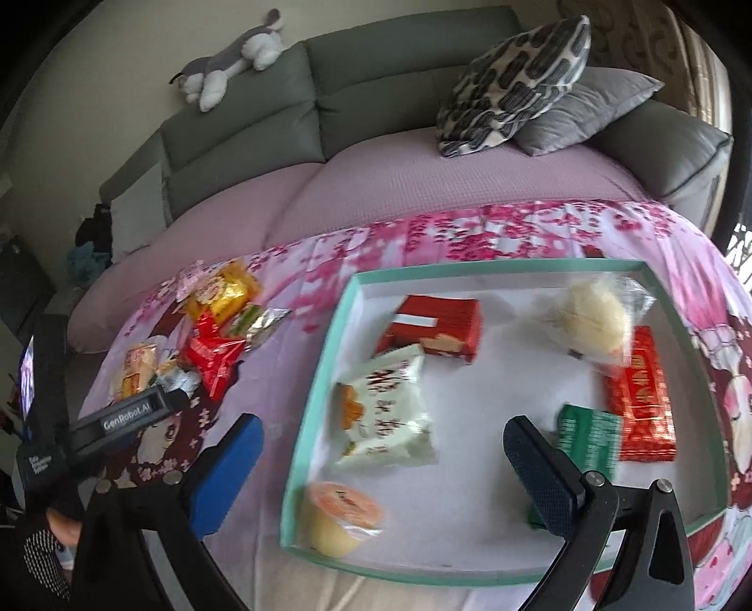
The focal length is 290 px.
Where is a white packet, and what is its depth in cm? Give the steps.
Location: (386, 414)
Opposite edges: (337, 413), (424, 403)
Size in the image = √((424 − 337)² + (413 − 403)²) = 88 px
True size ≈ 5.9 cm
Distance from the camera = focal length × true size / size in the image = 290 × 5.9 / 88 = 19.4 cm
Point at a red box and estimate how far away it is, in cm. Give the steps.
Location: (433, 329)
Opposite edges: (427, 353), (432, 296)
Size in the image = √((432 − 427)² + (353 − 296)²) = 57 px
True size ≈ 4.4 cm
Distance from the camera = focal length × true size / size in the image = 290 × 4.4 / 57 = 22.4 cm
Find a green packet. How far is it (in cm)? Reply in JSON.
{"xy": [587, 442], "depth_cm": 12.1}
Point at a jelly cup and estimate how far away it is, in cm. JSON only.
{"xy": [339, 517], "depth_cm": 12.1}
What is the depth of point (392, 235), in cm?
34.5
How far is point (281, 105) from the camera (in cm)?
74.8
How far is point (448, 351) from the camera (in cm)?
20.6
